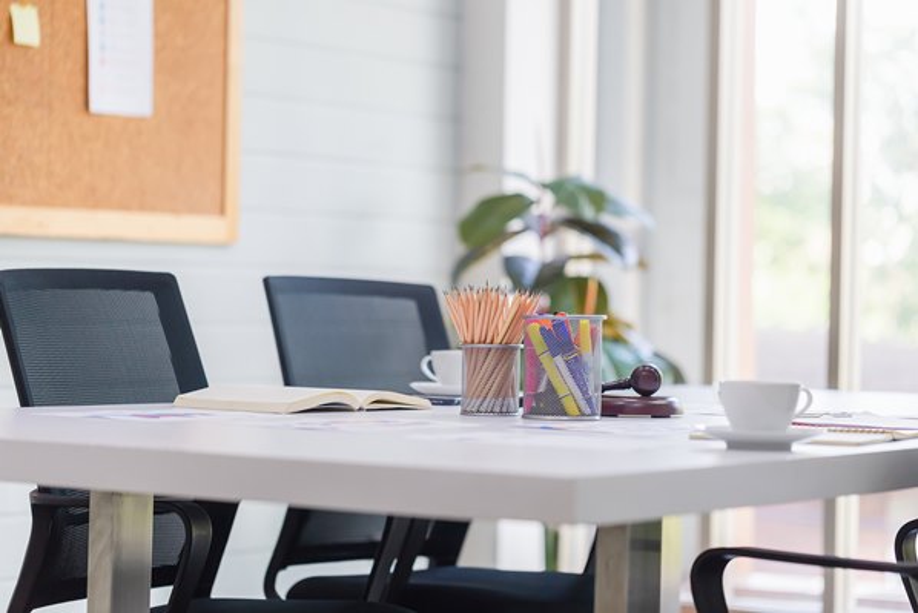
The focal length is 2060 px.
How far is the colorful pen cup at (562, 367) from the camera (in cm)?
263.1
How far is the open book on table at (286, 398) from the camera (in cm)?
273.6
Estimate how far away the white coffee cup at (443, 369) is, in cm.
323.6
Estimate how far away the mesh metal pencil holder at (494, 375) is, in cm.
272.6
